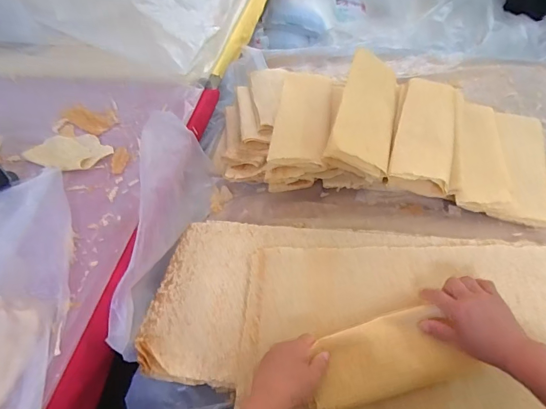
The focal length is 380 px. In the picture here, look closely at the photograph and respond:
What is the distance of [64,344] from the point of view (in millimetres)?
522

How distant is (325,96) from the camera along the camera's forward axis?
2.586 ft

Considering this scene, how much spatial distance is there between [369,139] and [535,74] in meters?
0.679

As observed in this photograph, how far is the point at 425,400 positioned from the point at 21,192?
739 mm

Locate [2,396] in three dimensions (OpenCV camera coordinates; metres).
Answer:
(-0.324, 0.232, 0.487)

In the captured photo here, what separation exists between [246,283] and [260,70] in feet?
1.977

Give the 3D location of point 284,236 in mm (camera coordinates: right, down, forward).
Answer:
(22, 56, 667)

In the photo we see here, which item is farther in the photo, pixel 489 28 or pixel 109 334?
pixel 489 28

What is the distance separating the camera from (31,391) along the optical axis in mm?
487

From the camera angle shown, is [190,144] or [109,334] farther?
[190,144]

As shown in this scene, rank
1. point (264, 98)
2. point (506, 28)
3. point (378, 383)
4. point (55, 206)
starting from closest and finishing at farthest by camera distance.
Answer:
point (378, 383), point (55, 206), point (264, 98), point (506, 28)

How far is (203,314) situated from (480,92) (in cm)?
88.8

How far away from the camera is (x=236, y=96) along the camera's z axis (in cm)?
96.3

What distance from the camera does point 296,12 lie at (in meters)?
1.812

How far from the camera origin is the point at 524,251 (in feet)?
1.896

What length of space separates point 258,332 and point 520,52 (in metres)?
1.674

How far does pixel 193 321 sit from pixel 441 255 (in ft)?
1.339

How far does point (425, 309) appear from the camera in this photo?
20.94 inches

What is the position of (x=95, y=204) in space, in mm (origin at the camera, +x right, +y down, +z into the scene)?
(-303, 0, 684)

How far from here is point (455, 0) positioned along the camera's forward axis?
1.658 metres

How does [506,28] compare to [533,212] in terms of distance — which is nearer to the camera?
[533,212]

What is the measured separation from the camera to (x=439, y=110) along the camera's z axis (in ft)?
2.352

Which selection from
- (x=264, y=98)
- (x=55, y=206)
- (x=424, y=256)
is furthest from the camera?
(x=264, y=98)
